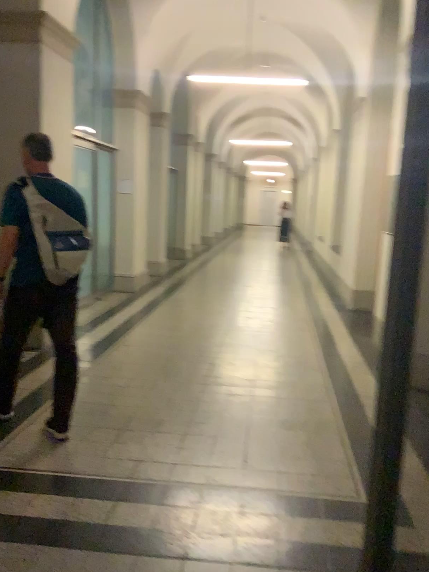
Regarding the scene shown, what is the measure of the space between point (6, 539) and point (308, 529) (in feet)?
4.34

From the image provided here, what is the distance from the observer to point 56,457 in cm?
315

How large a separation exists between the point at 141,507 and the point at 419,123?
210 cm

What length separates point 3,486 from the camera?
2836 millimetres

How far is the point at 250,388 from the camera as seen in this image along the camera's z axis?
4.42 m

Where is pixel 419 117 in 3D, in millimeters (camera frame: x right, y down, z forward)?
(554, -453, 1507)

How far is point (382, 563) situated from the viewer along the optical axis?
176 cm

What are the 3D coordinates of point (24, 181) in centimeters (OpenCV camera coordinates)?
(-111, -61, 333)

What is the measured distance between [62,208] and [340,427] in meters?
2.26

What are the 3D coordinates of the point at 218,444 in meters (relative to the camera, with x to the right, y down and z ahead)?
(0.02, 0.96, 3.41)

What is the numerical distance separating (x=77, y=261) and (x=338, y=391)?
2264 mm

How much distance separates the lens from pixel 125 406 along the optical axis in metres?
3.96

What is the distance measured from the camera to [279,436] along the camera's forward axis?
3.55m

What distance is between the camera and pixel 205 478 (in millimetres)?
2985

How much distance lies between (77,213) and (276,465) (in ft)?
6.26

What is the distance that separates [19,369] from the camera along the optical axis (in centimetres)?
459

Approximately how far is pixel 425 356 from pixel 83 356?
292 cm

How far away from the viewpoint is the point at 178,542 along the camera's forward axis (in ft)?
8.00
